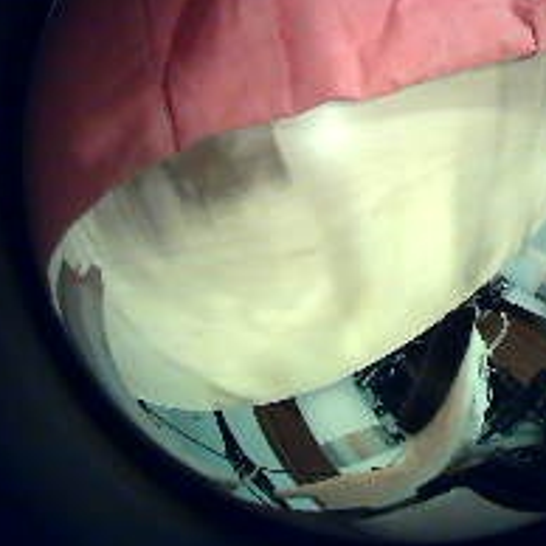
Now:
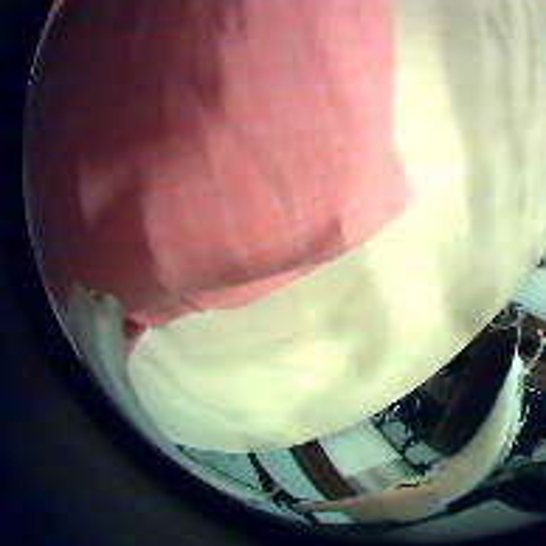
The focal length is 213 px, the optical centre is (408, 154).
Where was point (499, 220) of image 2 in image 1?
[511, 177]
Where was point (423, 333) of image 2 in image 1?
[429, 275]
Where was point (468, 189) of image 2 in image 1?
[495, 133]
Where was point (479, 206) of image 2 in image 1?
[500, 154]
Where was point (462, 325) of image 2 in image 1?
[461, 278]
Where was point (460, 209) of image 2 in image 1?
[486, 149]
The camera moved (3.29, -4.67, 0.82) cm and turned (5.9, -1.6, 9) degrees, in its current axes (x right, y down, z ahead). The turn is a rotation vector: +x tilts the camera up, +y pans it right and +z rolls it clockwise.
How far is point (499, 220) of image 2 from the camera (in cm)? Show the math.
In image 1: (511, 177)
Lens distortion: too large to triangulate
Estimated depth ≈ 23.7 cm
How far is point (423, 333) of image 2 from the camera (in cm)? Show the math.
In image 1: (429, 275)
Lens distortion: too large to triangulate
Estimated depth ≈ 18.2 cm
